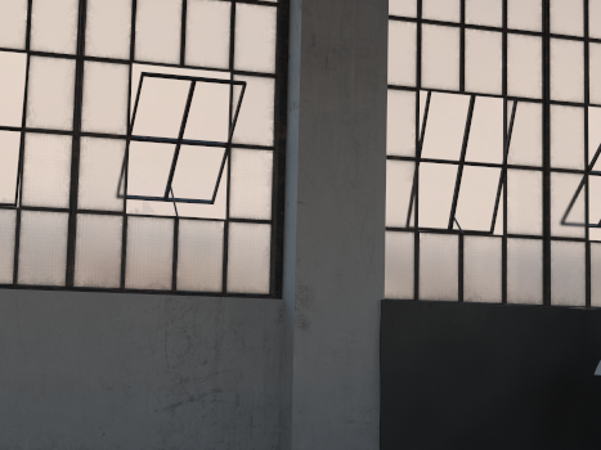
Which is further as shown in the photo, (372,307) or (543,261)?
(543,261)

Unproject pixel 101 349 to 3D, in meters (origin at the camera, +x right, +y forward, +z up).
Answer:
(-1.13, 6.41, -0.70)

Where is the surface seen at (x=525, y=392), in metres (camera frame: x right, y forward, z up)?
(1.36, 7.06, -1.02)

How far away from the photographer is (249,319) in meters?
6.72

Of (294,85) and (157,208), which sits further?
(157,208)

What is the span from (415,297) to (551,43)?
77.8 inches

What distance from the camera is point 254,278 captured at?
22.4ft

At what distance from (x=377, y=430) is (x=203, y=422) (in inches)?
40.1

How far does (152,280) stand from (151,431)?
858mm

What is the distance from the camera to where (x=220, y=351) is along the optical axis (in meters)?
6.65

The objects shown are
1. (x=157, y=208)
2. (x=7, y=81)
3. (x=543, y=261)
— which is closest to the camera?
(x=7, y=81)

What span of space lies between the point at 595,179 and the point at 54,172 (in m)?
3.59

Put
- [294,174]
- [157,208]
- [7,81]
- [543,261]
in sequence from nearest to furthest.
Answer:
[7,81], [294,174], [543,261], [157,208]

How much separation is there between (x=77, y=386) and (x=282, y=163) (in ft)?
5.89

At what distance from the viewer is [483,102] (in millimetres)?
7278

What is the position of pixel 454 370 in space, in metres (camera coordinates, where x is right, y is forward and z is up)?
(0.92, 6.92, -0.87)

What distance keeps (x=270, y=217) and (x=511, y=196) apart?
164 cm

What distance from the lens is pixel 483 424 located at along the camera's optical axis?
6.94 meters

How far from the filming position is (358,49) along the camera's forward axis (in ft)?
22.6

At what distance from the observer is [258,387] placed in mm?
6701

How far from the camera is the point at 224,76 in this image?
17.4m

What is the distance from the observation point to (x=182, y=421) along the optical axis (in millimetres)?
6538
